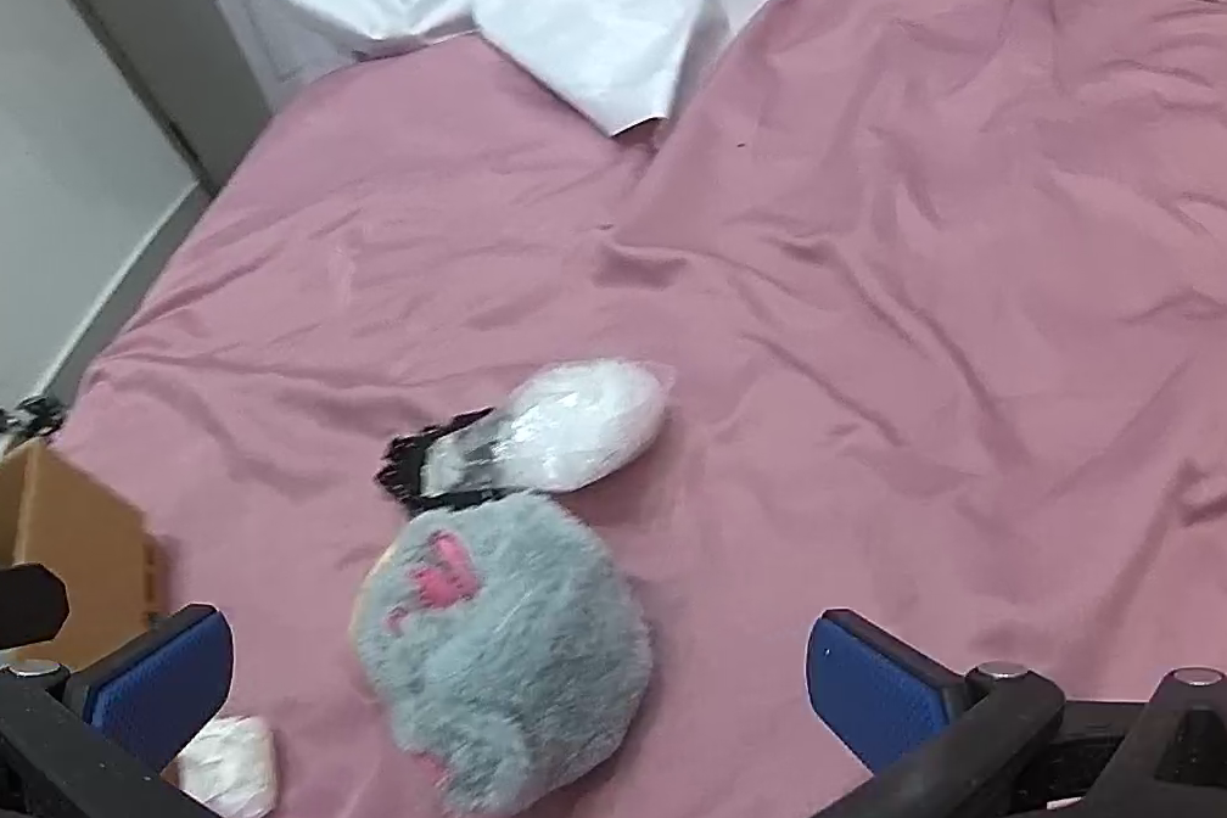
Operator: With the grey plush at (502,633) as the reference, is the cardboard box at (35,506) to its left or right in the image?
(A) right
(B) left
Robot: (B)
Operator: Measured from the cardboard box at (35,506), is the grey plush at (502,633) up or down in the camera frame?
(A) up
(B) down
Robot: (B)
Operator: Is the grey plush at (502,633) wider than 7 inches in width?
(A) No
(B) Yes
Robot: (A)
